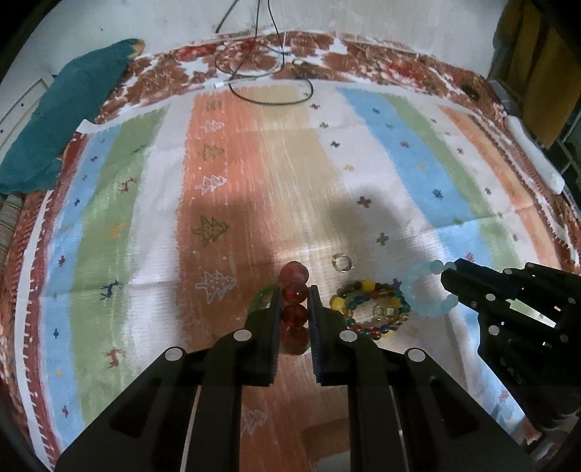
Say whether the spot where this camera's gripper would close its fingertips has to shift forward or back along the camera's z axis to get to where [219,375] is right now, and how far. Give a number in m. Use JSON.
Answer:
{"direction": "back", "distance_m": 0.075}

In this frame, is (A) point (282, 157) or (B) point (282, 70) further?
(B) point (282, 70)

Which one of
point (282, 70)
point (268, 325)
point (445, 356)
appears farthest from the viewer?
point (282, 70)

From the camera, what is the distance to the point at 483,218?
0.290 metres

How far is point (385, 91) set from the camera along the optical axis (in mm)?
467

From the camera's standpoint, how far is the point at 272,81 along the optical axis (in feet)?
1.389

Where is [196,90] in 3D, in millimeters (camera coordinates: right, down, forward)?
(-226, -345, 396)

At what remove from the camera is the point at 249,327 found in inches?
3.31

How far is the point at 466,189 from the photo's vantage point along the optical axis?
0.318 m

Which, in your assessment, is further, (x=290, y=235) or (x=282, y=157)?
(x=282, y=157)

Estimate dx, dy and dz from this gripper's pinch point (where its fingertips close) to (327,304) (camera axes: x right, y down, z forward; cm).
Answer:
(3.4, 3.0, 8.5)

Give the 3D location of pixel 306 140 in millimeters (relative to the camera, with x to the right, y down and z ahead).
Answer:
(19, -155, 325)

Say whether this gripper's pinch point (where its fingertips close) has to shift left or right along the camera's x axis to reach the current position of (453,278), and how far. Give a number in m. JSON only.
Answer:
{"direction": "right", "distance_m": 0.112}

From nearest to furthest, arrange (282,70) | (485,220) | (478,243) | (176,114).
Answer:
(478,243)
(485,220)
(176,114)
(282,70)

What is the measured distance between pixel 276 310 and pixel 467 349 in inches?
10.29

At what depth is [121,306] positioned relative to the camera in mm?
186

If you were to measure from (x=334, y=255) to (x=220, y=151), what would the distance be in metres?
0.219

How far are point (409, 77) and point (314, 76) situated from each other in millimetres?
371

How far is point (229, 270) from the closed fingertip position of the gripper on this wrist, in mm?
113

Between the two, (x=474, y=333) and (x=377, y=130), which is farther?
(x=377, y=130)

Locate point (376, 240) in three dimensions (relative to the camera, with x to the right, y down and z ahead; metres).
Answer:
(0.096, 0.001, 0.251)

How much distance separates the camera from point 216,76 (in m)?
0.421

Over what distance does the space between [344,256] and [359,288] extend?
0.127ft

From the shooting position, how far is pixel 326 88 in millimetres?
426

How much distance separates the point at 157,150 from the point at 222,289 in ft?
0.869

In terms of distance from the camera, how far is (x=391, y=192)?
0.288m

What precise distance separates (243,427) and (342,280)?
0.587 feet
